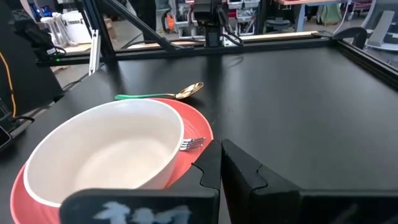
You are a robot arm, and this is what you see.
Calculate the distance from the surface at (294,138) to the surface at (27,24). In millimeters, please. A rough figure will do.

803 mm

From where the camera is, is the surface at (86,106) the more distant one compared to the surface at (294,138)? Yes or no?

Yes

Which of these two is further from the camera: the surface at (313,175), the surface at (27,24)?

The surface at (27,24)

Compared with the surface at (183,45), is the surface at (336,134) farther from the camera? Yes or no?

No

